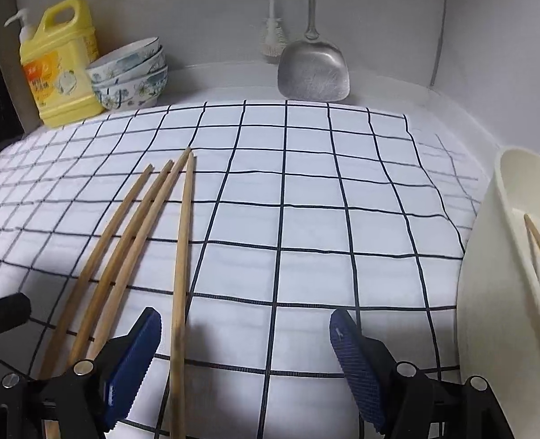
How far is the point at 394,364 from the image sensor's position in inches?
2.84

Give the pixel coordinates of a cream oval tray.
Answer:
(512, 300)

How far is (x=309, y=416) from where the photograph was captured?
99 mm

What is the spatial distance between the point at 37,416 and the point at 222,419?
79 mm

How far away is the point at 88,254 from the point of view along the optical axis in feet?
0.530

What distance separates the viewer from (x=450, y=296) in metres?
0.141

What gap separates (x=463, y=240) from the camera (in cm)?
17.3

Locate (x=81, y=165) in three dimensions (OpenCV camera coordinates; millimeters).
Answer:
(-205, -66, 247)

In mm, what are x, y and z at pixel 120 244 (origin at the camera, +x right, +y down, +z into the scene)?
(-98, 15, 161)

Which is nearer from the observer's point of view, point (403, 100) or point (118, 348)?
point (118, 348)

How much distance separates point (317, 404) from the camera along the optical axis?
103 millimetres

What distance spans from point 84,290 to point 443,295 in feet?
0.743

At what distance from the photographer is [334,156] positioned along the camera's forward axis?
24.4 cm

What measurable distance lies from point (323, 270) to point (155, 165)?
0.580 feet

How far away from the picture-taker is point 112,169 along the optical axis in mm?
236

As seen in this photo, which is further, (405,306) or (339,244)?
(339,244)

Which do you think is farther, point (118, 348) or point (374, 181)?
point (374, 181)

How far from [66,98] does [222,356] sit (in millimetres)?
441
